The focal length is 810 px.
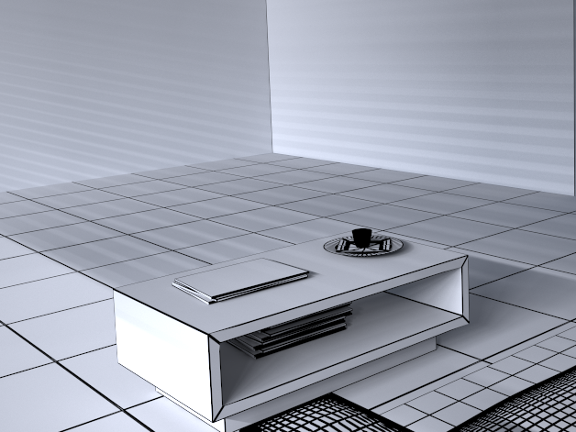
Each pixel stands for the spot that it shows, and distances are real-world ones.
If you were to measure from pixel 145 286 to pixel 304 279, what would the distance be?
58 centimetres

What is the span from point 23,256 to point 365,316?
265 cm

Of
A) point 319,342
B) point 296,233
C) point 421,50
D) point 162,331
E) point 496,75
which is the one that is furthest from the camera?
point 421,50

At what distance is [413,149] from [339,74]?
1.20 m

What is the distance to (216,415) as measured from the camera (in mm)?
2575

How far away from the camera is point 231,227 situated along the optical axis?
559cm

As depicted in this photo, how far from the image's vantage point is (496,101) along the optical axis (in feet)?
21.3

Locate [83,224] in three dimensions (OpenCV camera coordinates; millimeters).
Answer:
(-1461, 50, 5927)

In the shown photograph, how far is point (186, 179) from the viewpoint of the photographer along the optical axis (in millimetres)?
7622

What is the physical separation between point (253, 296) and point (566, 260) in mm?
2297

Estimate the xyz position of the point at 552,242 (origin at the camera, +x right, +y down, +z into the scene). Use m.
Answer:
(1.58, 0.16, 4.80)

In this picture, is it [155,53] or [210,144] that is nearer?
[155,53]

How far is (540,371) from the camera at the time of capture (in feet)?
9.96

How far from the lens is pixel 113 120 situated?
7.91 metres

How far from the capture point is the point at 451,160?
23.0 feet

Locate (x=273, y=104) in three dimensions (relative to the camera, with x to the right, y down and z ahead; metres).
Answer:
(-0.16, -1.25, 8.96)

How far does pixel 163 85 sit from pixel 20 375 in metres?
5.24

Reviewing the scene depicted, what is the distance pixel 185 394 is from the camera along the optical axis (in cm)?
268

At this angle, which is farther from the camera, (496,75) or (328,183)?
(328,183)

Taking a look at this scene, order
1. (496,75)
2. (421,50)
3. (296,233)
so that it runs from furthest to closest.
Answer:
(421,50) → (496,75) → (296,233)

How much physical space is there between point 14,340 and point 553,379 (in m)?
2.40

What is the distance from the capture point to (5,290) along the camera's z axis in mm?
4433

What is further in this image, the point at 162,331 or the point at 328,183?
the point at 328,183
